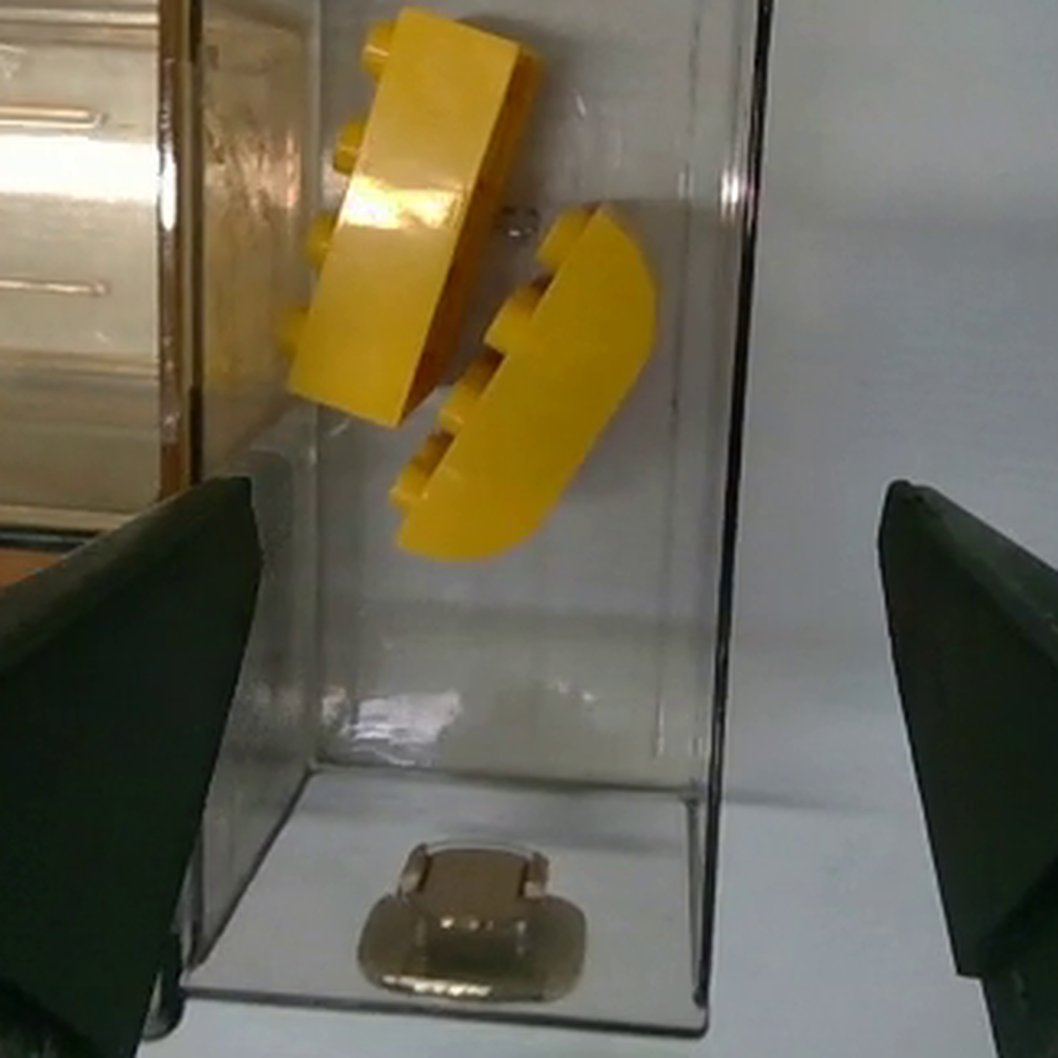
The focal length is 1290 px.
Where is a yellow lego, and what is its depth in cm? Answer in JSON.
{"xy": [524, 422], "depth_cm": 20.1}
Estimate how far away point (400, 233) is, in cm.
19.6
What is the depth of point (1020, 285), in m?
0.23
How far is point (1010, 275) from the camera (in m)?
0.23
